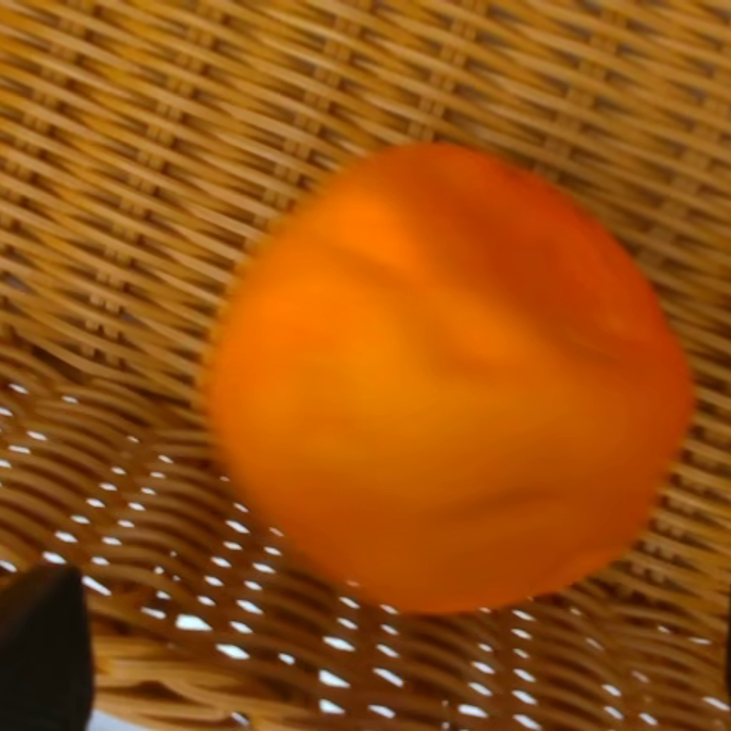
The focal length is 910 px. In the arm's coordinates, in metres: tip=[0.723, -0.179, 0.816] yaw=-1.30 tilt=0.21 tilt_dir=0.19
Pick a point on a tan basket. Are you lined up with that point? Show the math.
Tan basket: pixel (95, 153)
Going straight down, the gripper lands at: (387, 439)
Offset right in the image ≈ -0.062 m
Offset up in the image ≈ 0.063 m
Image right, in the arm's axes = (cos(yaw), sin(yaw)) = (cos(-1.30), sin(-1.30)) = (0.267, -0.964)
Image up, in the arm's axes = (-sin(yaw), cos(yaw)) = (0.964, 0.267)
Move = offset right * image right + offset up * image up = -0.062 * (0.267, -0.964) + 0.063 * (0.964, 0.267) = (0.044, 0.077) m
New position = tip + move = (0.723, -0.179) + (0.044, 0.077) = (0.767, -0.102) m
Distance to move = sqrt(0.044^2 + 0.077^2) = 0.089 m
Lined up (within 0.02 m)? 0.089 >= 0.02, so no
